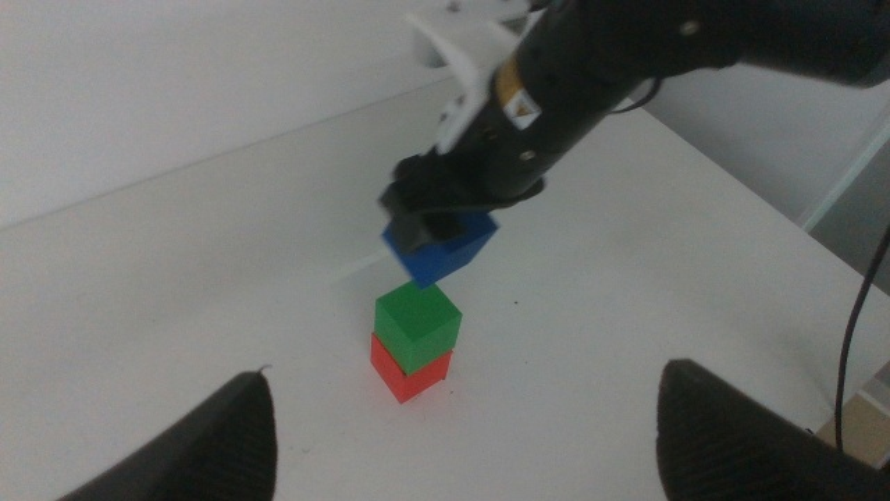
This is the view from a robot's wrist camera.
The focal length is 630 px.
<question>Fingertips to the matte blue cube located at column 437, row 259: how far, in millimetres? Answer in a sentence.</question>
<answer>The matte blue cube located at column 437, row 259 is located 256mm from the end effector's fingertips.</answer>
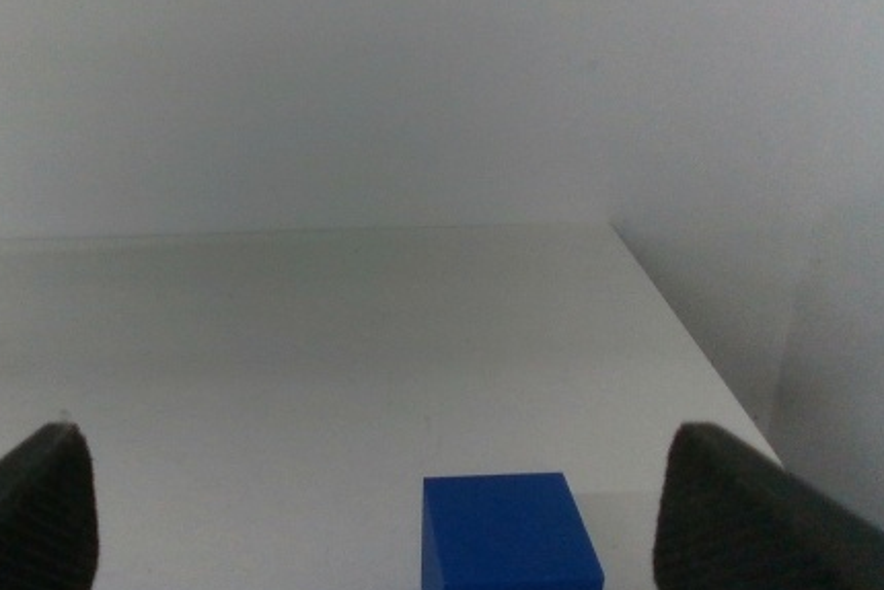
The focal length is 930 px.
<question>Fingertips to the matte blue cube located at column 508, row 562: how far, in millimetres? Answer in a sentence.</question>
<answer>The matte blue cube located at column 508, row 562 is located 202mm from the end effector's fingertips.</answer>
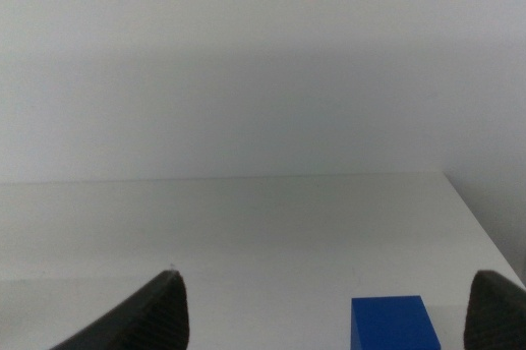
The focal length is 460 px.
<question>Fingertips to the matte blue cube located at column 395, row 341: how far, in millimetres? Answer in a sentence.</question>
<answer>The matte blue cube located at column 395, row 341 is located 201mm from the end effector's fingertips.</answer>
